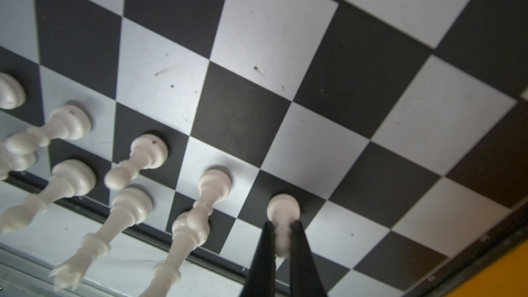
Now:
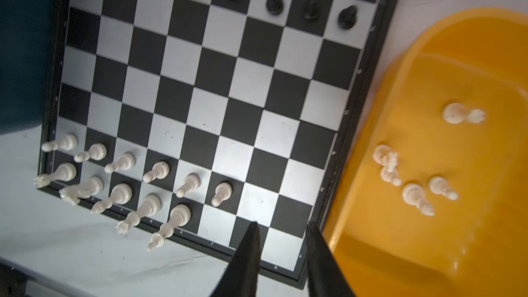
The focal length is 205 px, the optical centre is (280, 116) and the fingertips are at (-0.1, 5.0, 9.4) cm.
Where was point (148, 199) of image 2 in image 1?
[127, 198]
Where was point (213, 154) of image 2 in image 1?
[268, 139]
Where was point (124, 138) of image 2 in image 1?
[58, 71]
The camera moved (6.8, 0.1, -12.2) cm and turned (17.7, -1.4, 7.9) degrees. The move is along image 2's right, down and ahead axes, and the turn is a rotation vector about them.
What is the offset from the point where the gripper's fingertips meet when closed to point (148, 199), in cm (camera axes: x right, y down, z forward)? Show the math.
Match in image 1: (127, 198)
Lens distortion: small
Corrected for the turn = (127, 198) rotated by (-17.7, 1.4, -7.9) degrees = (122, 309)
Shift in y = 309 - 199 = 110 px
Pixels from centre = 309 - 116 = 193 px
Depth = (focal length * move down - pixels from centre * move ahead) / shift = (205 * 0.1 - 193 * (-12.2)) / 110 = (20.5 - (-2354.6)) / 110 = 2375.1 / 110 = 21.6 cm
Right of the camera ≈ -13.9 cm
Down from the camera ≈ 8.2 cm
Offset = (right, down, depth) - fingertips = (-13.9, 8.2, 21.6) - (-0.1, 5.0, 9.4) = (-13.8, 3.2, 12.2) cm
If I closed now, would that point be between the fingertips? no
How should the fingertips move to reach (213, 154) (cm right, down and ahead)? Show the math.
Match in image 1: (268, 139)
Lens distortion: small
Corrected for the turn = (268, 139) rotated by (-17.7, 1.4, -7.9) degrees = (280, 209)
Shift in x = 280 - 213 = 67 px
Pixels from centre = 280 - 280 = 0 px
Depth = (focal length * move right - pixels from centre * move ahead) / shift = (205 * 6.8 - 0 * (-12.2)) / 67 = (1394 - 0) / 67 = 1394 / 67 = 20.8 cm
Right of the camera ≈ -6.8 cm
Down from the camera ≈ 3.6 cm
Offset = (right, down, depth) - fingertips = (-6.8, 3.6, 20.8) - (-0.1, 5.0, 9.4) = (-6.7, -1.4, 11.4) cm
If I closed now, would that point be between the fingertips? no
